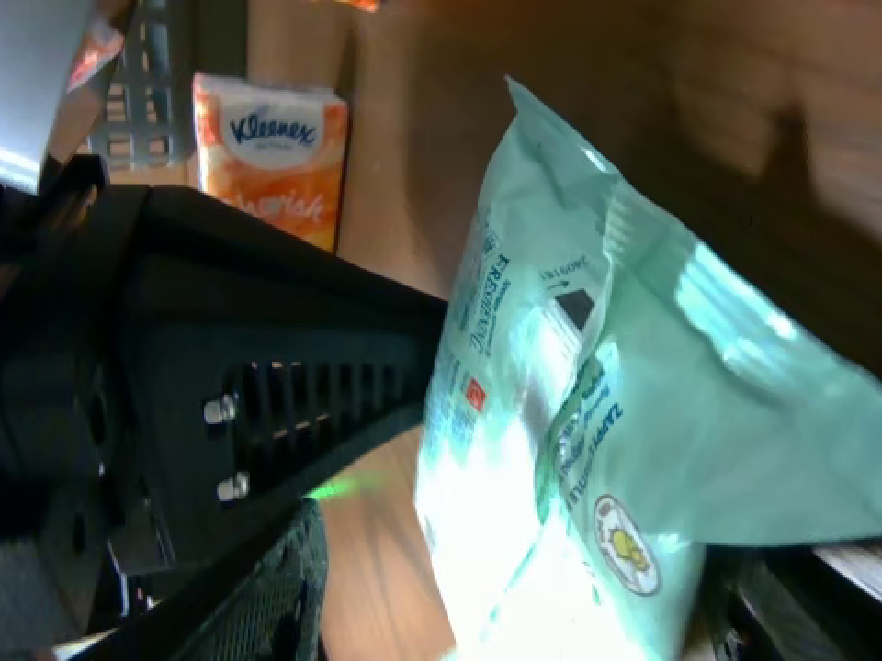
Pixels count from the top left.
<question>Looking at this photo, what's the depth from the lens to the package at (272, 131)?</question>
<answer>About 21.4 cm</answer>
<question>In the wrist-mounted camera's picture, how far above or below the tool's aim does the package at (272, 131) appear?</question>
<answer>Up: 4.7 cm</answer>
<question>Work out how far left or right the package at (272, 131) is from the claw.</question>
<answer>Left: 8.3 cm</answer>
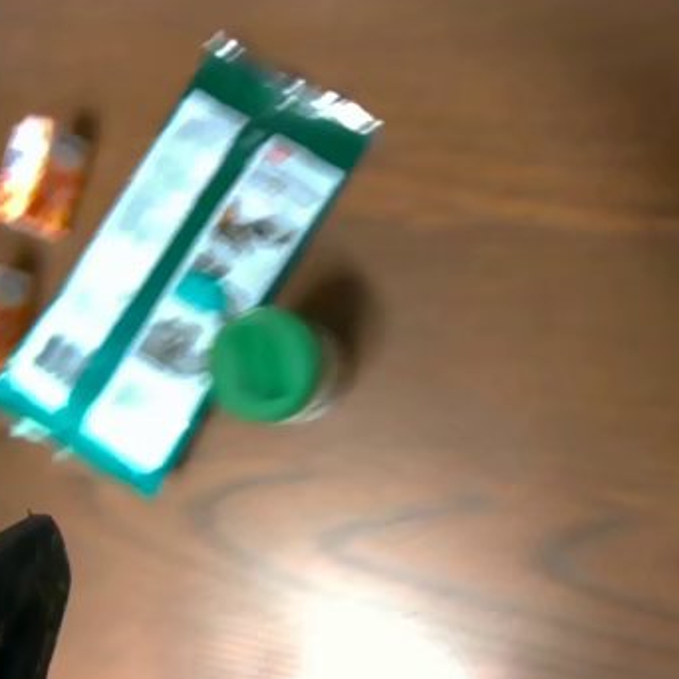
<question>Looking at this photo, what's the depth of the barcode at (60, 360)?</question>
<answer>About 43.9 cm</answer>
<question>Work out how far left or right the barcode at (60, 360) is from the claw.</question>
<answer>Left: 22.0 cm</answer>
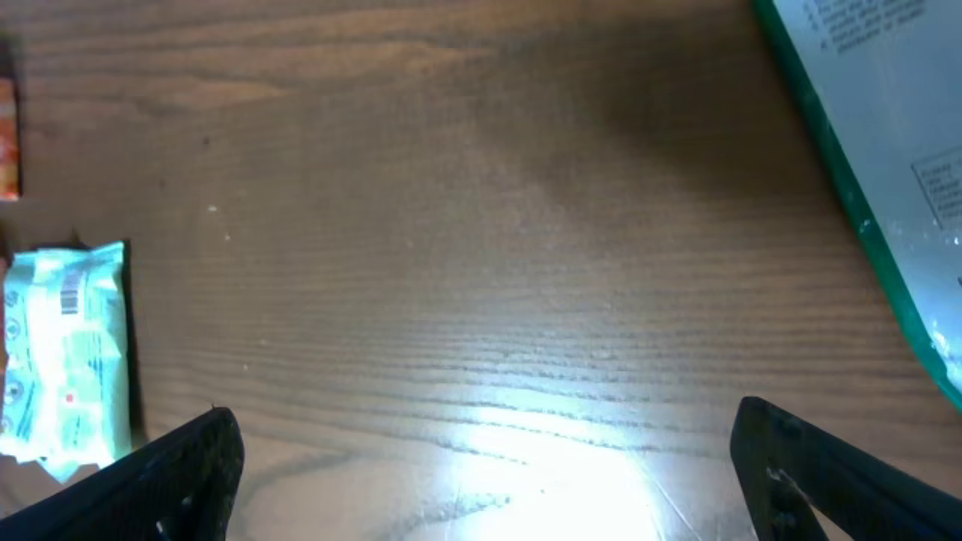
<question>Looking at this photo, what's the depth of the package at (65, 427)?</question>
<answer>About 26.9 cm</answer>
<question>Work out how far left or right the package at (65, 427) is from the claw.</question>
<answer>Left: 23.0 cm</answer>
